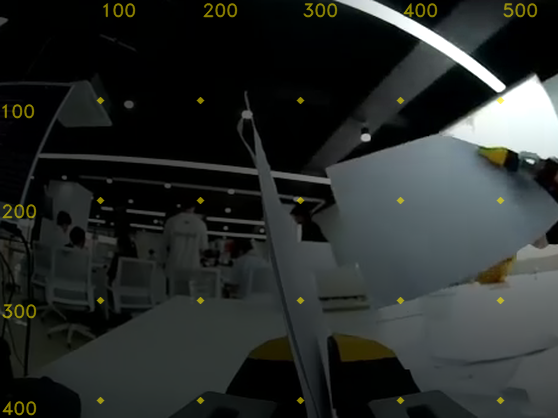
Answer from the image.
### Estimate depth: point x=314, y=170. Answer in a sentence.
I'd say 484 centimeters.

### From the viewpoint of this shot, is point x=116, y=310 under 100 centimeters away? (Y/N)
N

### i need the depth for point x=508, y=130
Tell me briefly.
Roughly 183 centimeters.

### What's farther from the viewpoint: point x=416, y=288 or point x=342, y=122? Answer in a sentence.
It would be point x=342, y=122.

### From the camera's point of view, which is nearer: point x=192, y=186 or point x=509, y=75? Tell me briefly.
Should be point x=509, y=75.

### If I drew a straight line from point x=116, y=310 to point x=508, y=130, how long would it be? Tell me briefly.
Just about 446 centimeters.

